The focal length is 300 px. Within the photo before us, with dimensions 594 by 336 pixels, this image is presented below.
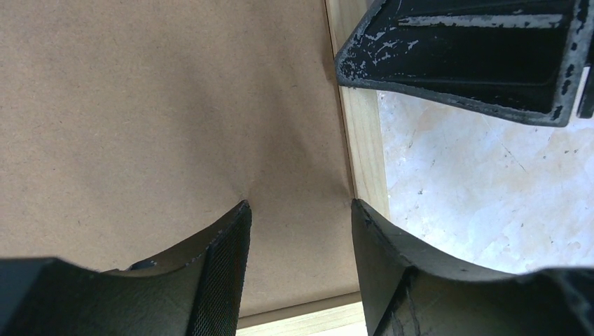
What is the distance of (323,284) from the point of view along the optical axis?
0.567 ft

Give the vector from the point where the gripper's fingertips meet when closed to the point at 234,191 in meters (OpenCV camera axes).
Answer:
(-0.034, -0.008, 0.001)

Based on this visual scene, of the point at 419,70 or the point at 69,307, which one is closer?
the point at 69,307

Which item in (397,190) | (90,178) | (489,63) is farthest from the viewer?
(397,190)

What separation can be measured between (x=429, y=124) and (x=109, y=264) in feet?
0.593

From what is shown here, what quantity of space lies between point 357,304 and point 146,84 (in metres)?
0.159

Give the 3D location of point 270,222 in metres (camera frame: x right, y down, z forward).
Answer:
(-0.016, 0.028, 0.157)

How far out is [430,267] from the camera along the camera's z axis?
0.069 metres

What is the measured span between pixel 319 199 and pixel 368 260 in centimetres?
5.0

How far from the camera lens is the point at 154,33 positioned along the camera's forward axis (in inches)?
4.98

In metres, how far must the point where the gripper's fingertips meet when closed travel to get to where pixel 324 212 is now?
0.016

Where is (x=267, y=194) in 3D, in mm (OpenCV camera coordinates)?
(-17, 13, 153)

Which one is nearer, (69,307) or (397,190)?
(69,307)

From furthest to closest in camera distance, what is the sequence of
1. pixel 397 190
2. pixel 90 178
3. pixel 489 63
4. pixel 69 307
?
pixel 397 190 > pixel 90 178 > pixel 489 63 > pixel 69 307

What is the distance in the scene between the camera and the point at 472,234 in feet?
0.589

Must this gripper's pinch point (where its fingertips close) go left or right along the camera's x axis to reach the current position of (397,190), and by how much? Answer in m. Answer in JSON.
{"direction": "right", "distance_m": 0.052}

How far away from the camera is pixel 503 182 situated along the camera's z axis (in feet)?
0.559

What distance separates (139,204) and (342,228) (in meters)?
0.104

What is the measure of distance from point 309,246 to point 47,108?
0.452 ft

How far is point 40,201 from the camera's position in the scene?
143 millimetres

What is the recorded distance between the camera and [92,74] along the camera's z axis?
0.129m

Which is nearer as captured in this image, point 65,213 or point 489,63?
point 489,63

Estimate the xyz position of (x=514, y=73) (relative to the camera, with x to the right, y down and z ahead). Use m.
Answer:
(0.057, -0.026, 0.081)

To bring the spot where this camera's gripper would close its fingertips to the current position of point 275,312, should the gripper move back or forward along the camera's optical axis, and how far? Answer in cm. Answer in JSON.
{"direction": "forward", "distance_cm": 2.5}

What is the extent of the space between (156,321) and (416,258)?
61 mm

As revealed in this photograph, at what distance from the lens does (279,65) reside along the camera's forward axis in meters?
0.135

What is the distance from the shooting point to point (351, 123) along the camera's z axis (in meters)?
0.146
